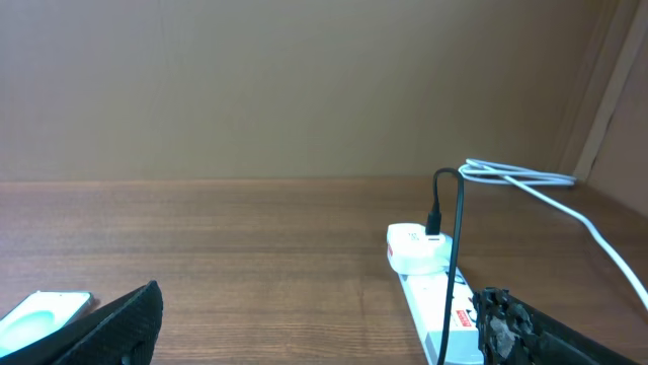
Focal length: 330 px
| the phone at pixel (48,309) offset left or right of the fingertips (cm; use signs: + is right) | -28 |
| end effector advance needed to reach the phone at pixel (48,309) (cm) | 17 |
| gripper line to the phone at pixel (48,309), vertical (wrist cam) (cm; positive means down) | 18 |
